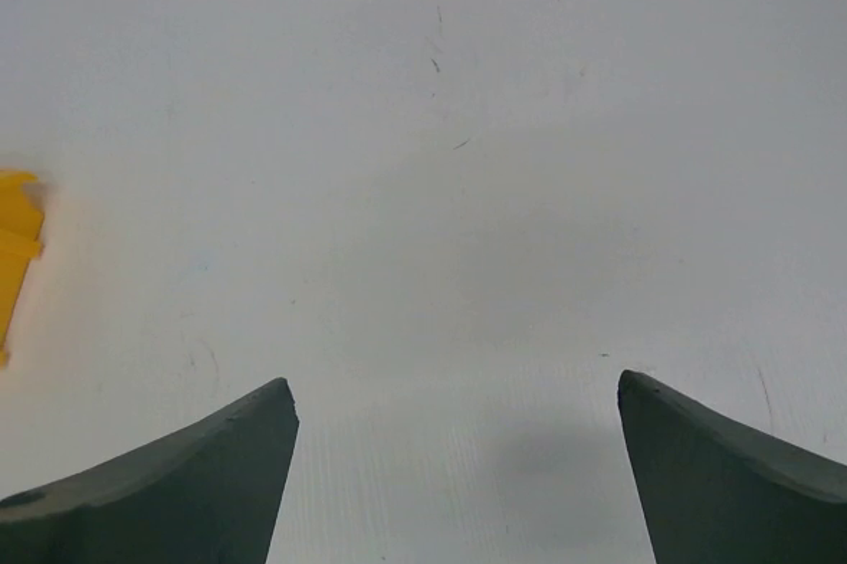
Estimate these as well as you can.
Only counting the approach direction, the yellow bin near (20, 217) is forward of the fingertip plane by 24.9 cm.
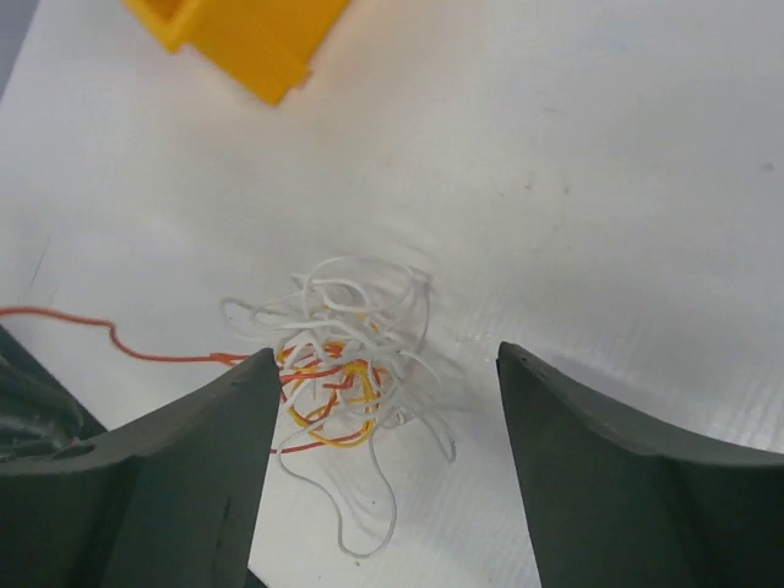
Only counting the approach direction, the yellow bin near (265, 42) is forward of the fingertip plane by 19.2 cm.
